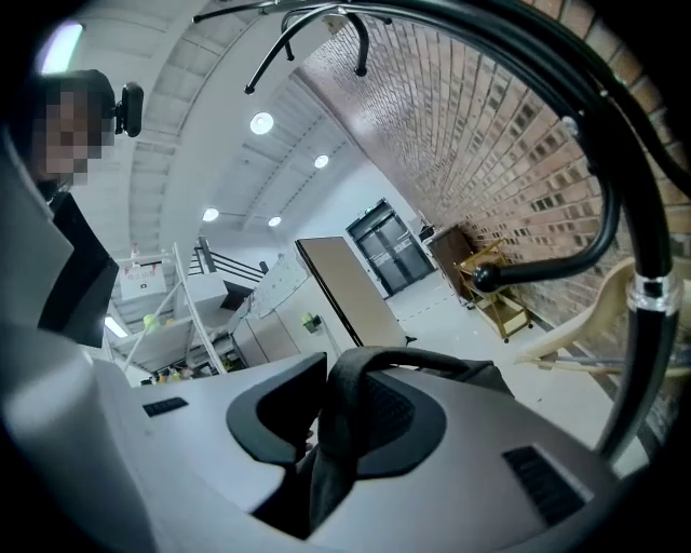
Range to the spot at <432, 192>? No need to be exact. 1.8 meters
closer one? the spot at <433, 198> / the spot at <236, 364> the spot at <433, 198>
The spot at <424, 154> is less than 2.5 meters from camera, true? yes
What's the distance from my viewpoint to the spot at <347, 299>? No need to be exact. 1.6 meters
Could you tell me how far apart the spot at <432, 192> and the spot at <258, 194> really are? No need to be exact. 5.2 meters
What's the camera depth reading for the spot at <355, 158>? No need to be exact. 4.7 meters
the depth at the spot at <258, 194>? No need to be exact. 4.7 meters
